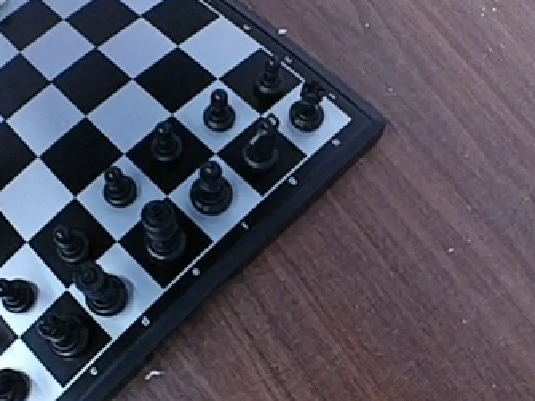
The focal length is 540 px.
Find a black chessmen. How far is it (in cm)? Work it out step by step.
Position in the image: (213, 189)
Endpoints: (190, 199), (227, 180)
Size in the image = sqrt((227 - 190)^2 + (199 - 180)^2) = 42 px
Real size: about 1.9 cm
Distance = focal length * real size / size in the image = 540 * 1.9 / 42 = 24.4 cm
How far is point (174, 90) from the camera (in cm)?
26.2
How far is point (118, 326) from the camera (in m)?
0.23
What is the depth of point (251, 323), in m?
0.26
